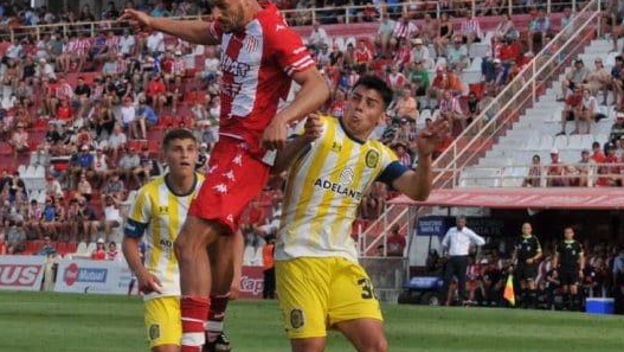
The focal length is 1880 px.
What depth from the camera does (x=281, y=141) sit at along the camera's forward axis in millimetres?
10583

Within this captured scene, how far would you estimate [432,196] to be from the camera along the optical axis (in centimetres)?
4082

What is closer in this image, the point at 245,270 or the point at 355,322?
the point at 355,322

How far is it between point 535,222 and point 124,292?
30.8 feet

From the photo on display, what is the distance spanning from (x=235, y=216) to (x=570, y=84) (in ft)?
112

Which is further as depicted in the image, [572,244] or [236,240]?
[572,244]

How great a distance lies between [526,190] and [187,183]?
28.1 m

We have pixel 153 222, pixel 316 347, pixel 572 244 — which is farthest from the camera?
pixel 572 244

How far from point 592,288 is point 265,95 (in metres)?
27.7

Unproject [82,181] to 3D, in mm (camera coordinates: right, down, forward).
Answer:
(-6061, 155, 49521)

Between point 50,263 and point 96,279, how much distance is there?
6.04 ft

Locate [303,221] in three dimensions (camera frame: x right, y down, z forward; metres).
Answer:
(-0.05, 0.26, 11.09)

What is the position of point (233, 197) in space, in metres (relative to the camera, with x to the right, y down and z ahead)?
(-0.47, 0.13, 11.23)

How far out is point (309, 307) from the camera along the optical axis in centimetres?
1078

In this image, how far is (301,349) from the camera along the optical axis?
35.3ft

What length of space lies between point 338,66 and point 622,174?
11012 mm

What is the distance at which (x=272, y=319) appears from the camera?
1216 inches

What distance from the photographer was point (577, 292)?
37900mm

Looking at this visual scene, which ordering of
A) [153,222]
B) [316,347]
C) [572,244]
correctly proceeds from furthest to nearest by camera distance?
[572,244], [153,222], [316,347]

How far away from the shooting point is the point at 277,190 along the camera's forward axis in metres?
45.9

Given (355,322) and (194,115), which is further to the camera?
(194,115)

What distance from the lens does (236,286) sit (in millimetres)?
12076

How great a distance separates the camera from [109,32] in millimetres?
59602
